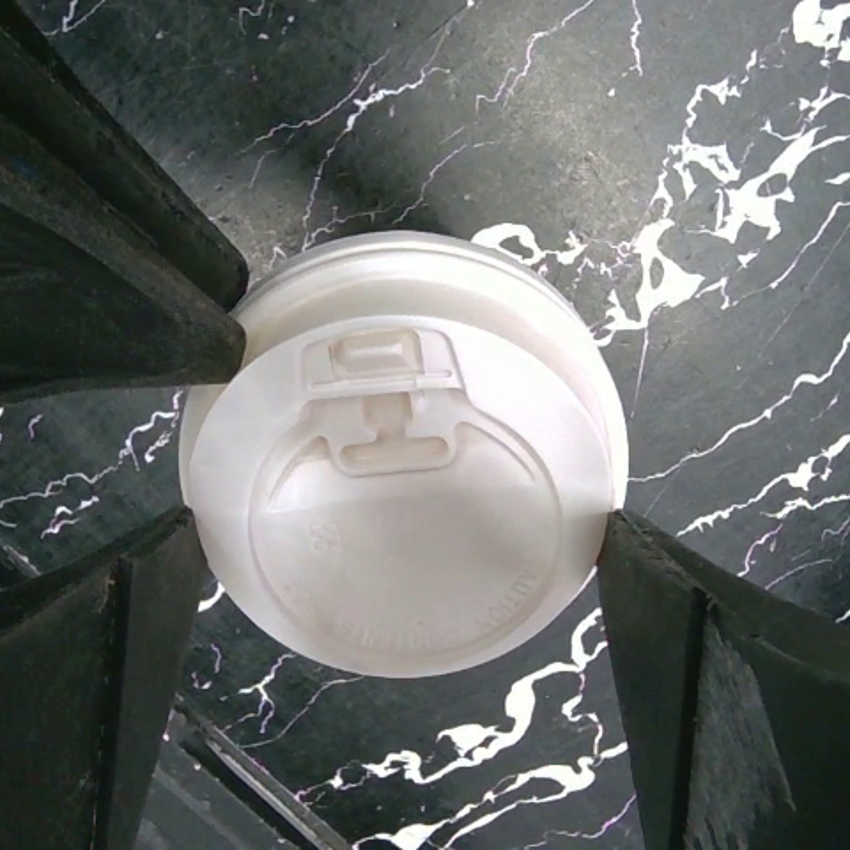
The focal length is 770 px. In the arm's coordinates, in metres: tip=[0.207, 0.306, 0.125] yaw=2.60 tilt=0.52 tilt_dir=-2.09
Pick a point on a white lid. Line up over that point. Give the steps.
White lid: at (395, 470)
Spot straight below the gripper: (396, 523)
Gap right in the picture ≈ 0.001 m
Gap up in the picture ≈ 0.014 m
Picture right, in the arm's axes = (cos(yaw), sin(yaw)) = (cos(2.60), sin(2.60)) = (-0.857, 0.516)
Picture up, in the arm's axes = (-sin(yaw), cos(yaw)) = (-0.516, -0.857)
Move = gap right × picture right + gap up × picture up = 0.001 × (-0.857, 0.516) + 0.014 × (-0.516, -0.857) = (-0.008, -0.011) m
New position = tip + move = (0.207, 0.306) + (-0.008, -0.011) = (0.199, 0.295) m
Length of the move = √((-0.008)² + (-0.011)²) = 0.014 m
Lined up before moving (within 0.02 m)? 0.014 < 0.02, so yes
